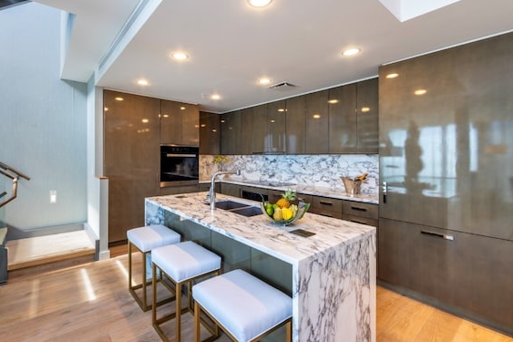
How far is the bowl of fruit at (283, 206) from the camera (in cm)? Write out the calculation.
Edge pixels: (268, 217), (304, 200)
True size ≈ 26.3 cm
Apparent size = √((304 - 268)² + (217 - 200)²) = 40 px
Focal length ≈ 240 px
Distance from the camera = focal length × true size / apparent size = 240 × 26.3 / 40 = 157.8 cm
